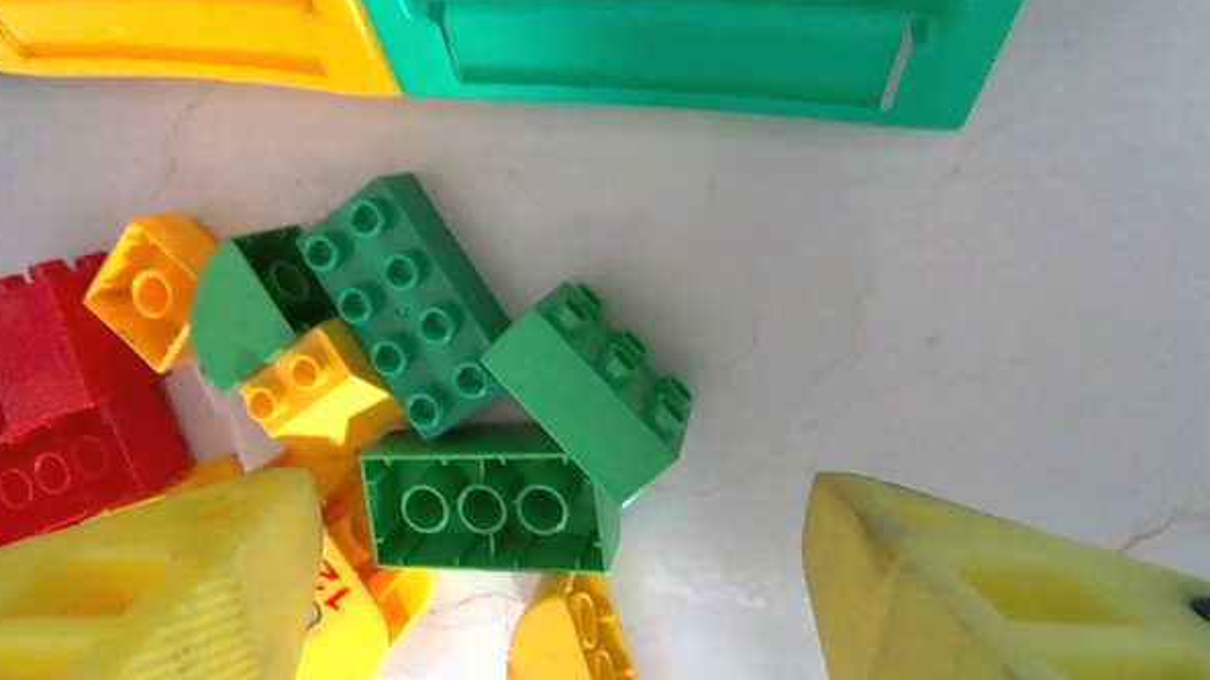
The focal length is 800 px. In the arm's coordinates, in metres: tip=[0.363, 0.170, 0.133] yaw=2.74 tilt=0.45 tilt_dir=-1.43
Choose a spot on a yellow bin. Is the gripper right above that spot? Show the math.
Yellow bin: at (152, 19)
Going straight down, the gripper lands at: (673, 314)
Error right in the image ~ -0.118 m
Error up in the image ~ 0.073 m
Image right, in the arm's axes = (cos(yaw), sin(yaw)) = (cos(2.74), sin(2.74)) = (-0.920, 0.391)
Image up, in the arm's axes = (-sin(yaw), cos(yaw)) = (-0.391, -0.920)
Move = error right * image right + error up * image up = -0.118 * (-0.920, 0.391) + 0.073 * (-0.391, -0.920) = (0.080, -0.113) m
Target = tip + move = (0.363, 0.170) + (0.080, -0.113) = (0.443, 0.057) m
Length of the move = sqrt(0.080**2 + (-0.113)**2) = 0.138 m
Lined up (within 0.02 m)? 0.138 >= 0.02, so no
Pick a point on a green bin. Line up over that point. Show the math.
Green bin: at (682, 60)
Going straight down, the gripper lands at: (673, 314)
Error right in the image ~ 0.006 m
Error up in the image ~ 0.060 m
Image right, in the arm's axes = (cos(yaw), sin(yaw)) = (cos(2.74), sin(2.74)) = (-0.920, 0.391)
Image up, in the arm's axes = (-sin(yaw), cos(yaw)) = (-0.391, -0.920)
Move = error right * image right + error up * image up = 0.006 * (-0.920, 0.391) + 0.060 * (-0.391, -0.920) = (-0.029, -0.053) m
Target = tip + move = (0.363, 0.170) + (-0.029, -0.053) = (0.334, 0.117) m
Length of the move = sqrt((-0.029)**2 + (-0.053)**2) = 0.060 m
Lined up already (within 0.02 m)? 0.060 >= 0.02, so no
